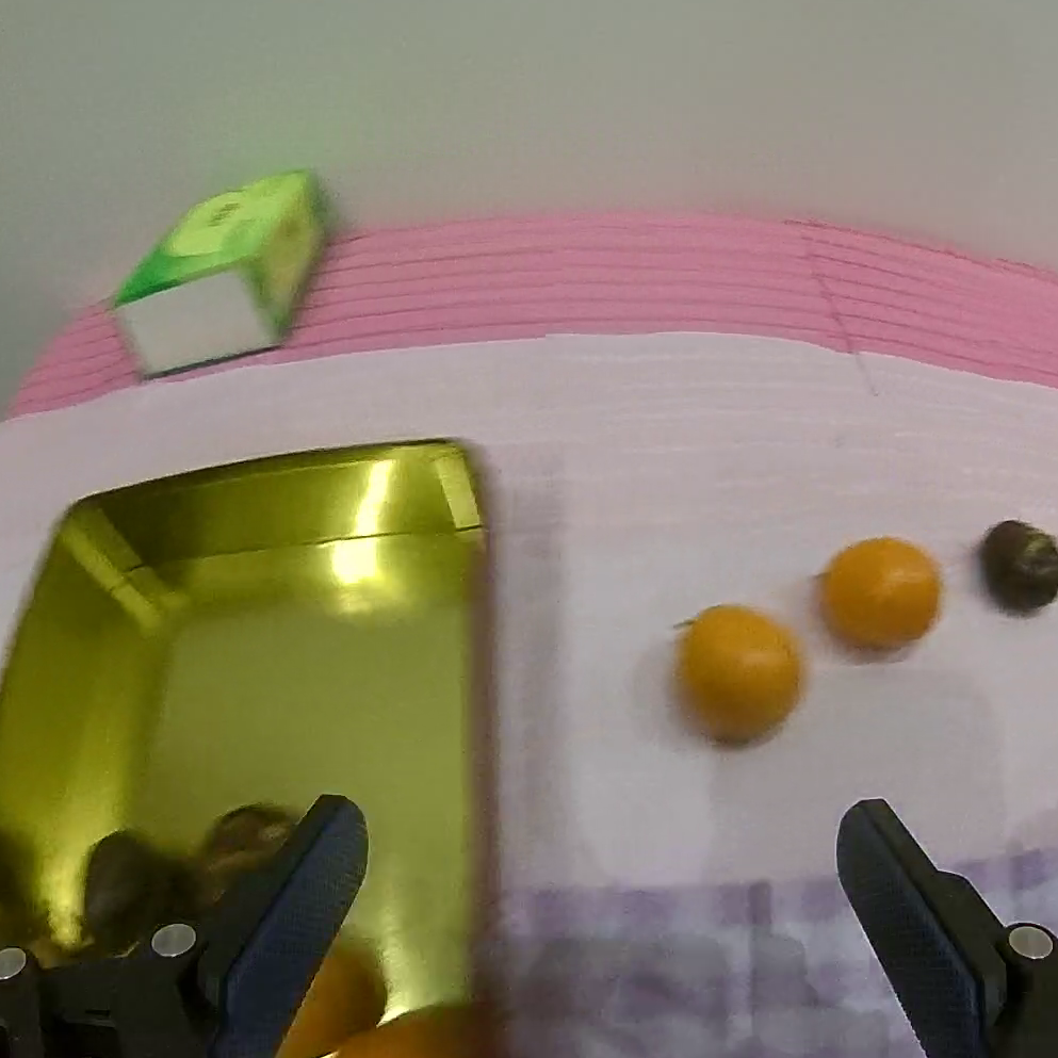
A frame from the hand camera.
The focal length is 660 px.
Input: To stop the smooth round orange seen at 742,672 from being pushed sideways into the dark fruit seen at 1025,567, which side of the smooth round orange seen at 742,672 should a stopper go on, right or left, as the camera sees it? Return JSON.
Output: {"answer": "right"}
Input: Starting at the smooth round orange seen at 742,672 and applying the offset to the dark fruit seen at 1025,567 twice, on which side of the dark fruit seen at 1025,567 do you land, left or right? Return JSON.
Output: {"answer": "right"}
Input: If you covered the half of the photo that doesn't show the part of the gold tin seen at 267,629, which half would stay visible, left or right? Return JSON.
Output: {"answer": "left"}
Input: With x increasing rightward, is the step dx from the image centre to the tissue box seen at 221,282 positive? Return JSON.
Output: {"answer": "no"}
